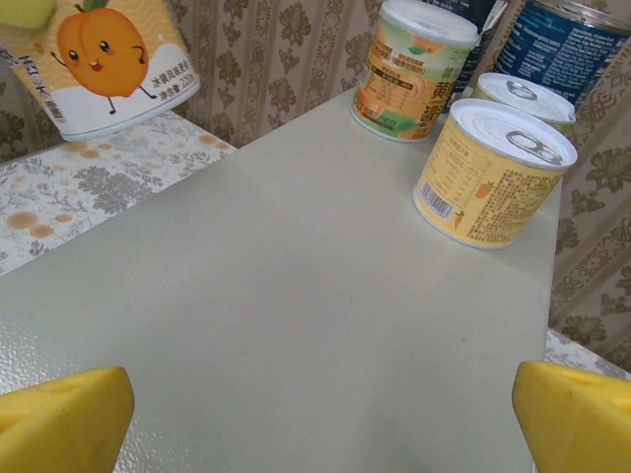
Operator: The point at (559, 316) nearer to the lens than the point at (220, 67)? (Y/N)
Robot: Y
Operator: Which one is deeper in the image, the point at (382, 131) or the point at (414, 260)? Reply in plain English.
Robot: The point at (382, 131), I'd say.
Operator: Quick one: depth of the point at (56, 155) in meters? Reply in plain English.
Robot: Looks like 0.728 m.
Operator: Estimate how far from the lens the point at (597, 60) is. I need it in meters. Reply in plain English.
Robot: Around 0.296 m.
